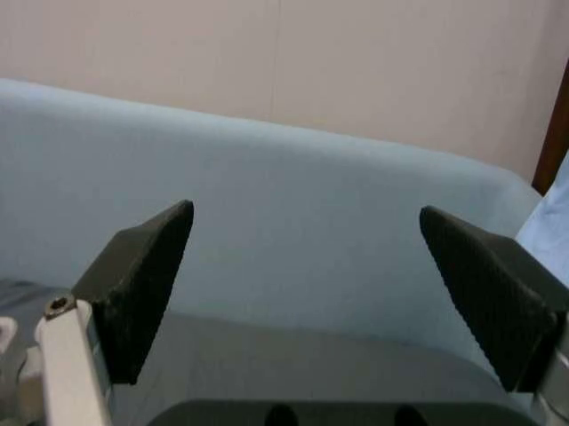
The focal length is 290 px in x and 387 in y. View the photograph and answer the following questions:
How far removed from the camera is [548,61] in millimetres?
650

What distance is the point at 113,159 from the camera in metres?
0.394

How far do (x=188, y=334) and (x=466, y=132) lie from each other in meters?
0.583

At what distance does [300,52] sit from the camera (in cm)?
48.7

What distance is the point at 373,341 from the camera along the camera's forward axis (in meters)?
0.484

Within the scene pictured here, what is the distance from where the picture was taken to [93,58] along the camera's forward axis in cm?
48.4

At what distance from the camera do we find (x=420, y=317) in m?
0.460

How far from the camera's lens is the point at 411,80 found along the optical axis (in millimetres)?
498

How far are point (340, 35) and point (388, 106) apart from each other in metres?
0.124

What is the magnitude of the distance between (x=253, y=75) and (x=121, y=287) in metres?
0.457

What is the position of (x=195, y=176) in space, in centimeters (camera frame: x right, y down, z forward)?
(-12.1, -4.0, 40.0)

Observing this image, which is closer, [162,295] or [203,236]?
[162,295]

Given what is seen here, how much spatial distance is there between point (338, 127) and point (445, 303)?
28.2cm

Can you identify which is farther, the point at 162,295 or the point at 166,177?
the point at 166,177

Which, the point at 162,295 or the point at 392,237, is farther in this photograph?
the point at 392,237

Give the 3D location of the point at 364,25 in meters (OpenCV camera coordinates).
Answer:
(0.140, -0.240, 0.485)

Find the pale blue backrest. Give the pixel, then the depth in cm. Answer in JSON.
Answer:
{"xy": [293, 177], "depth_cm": 39.9}

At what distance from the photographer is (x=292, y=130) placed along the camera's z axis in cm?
41.3
